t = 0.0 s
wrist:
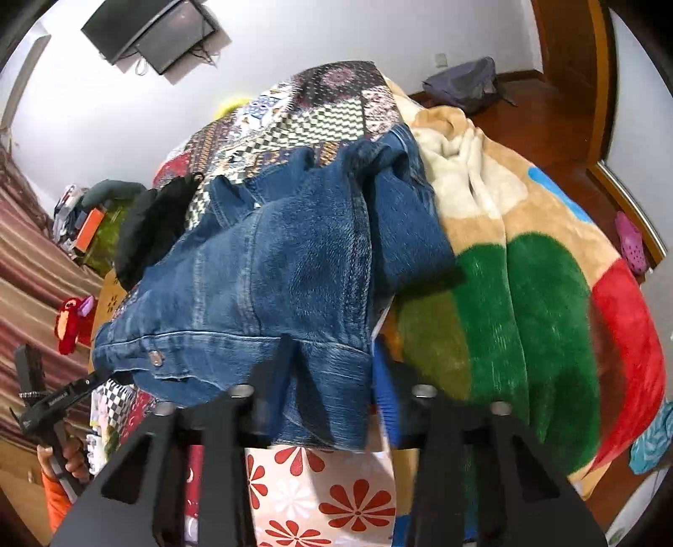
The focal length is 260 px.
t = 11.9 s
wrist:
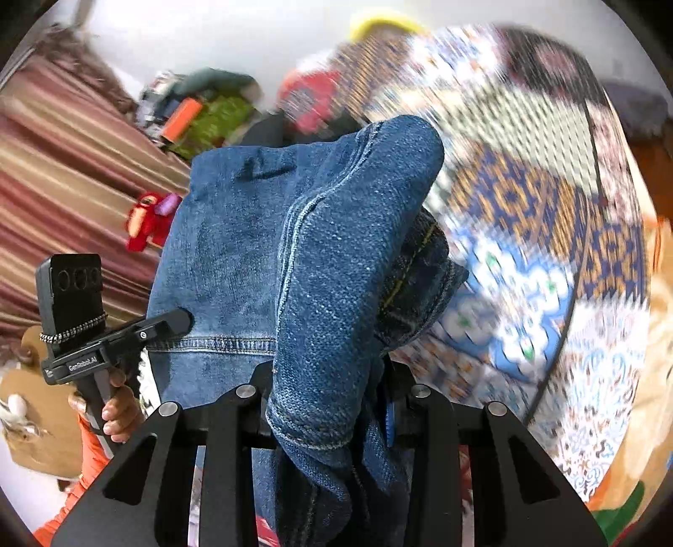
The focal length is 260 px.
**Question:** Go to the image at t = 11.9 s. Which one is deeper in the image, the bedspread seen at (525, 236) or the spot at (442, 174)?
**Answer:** the spot at (442, 174)

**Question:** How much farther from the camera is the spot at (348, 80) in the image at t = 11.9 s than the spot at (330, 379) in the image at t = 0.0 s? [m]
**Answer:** 0.308 metres

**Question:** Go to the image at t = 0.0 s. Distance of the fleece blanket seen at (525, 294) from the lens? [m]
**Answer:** 0.126 metres

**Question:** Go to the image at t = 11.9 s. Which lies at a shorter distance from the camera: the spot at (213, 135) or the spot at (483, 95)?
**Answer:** the spot at (483, 95)

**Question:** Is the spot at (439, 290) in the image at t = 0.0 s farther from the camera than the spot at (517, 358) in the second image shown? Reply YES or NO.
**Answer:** NO

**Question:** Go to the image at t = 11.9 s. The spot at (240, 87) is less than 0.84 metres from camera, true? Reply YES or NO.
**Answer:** NO

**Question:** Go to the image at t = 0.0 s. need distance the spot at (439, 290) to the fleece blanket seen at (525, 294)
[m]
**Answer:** 0.061 metres

